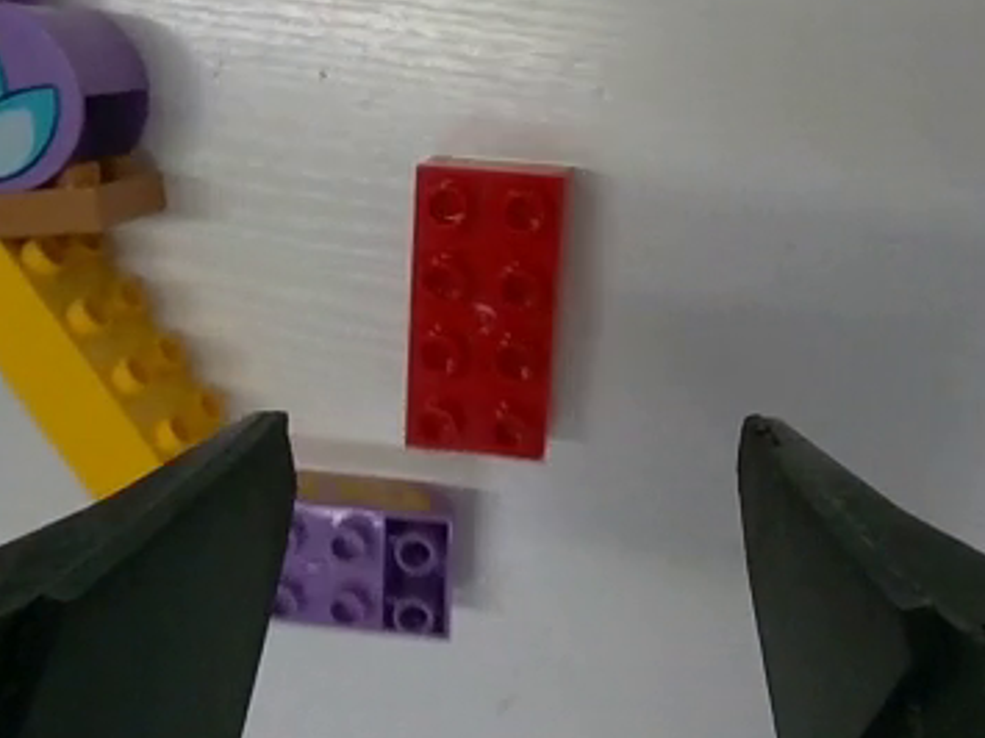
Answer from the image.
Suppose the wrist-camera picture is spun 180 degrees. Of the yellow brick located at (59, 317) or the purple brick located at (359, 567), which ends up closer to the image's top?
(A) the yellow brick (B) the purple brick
B
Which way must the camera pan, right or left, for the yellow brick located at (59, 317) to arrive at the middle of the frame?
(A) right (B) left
B
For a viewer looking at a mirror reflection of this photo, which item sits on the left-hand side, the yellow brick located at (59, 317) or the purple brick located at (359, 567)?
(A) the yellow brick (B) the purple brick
B
